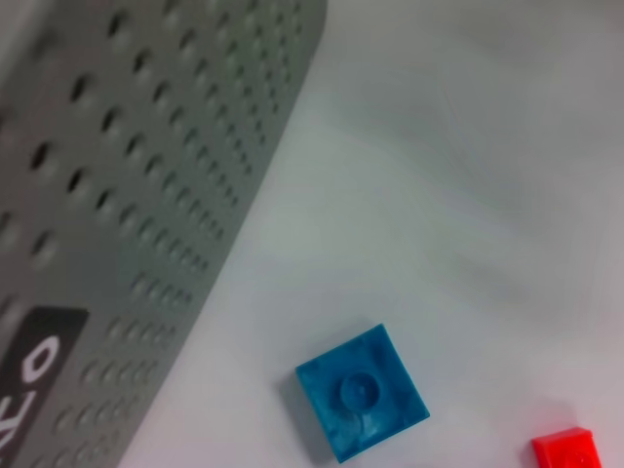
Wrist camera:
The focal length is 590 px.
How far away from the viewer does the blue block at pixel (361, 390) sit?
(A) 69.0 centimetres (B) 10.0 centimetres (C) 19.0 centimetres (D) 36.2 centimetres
C

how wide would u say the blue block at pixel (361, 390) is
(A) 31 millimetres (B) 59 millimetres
A

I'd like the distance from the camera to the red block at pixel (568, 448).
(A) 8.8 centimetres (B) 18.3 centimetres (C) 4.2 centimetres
B

